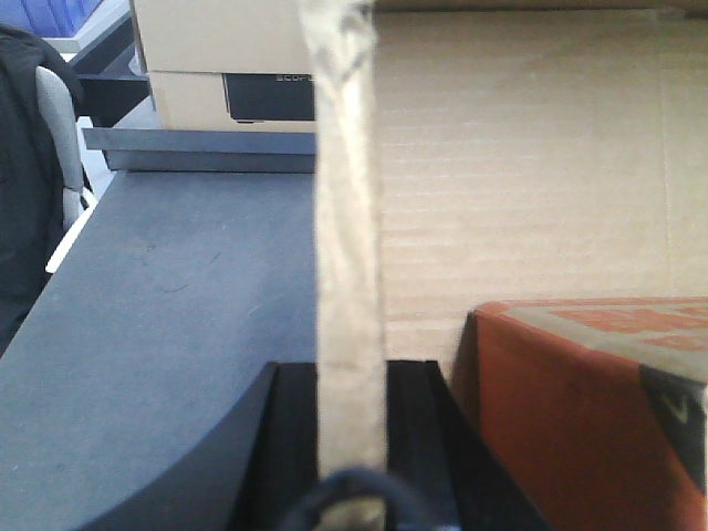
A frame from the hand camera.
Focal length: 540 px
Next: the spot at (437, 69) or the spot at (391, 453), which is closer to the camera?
the spot at (391, 453)
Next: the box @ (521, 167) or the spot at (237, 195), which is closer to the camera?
the box @ (521, 167)
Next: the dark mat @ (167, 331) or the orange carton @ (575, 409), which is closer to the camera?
the orange carton
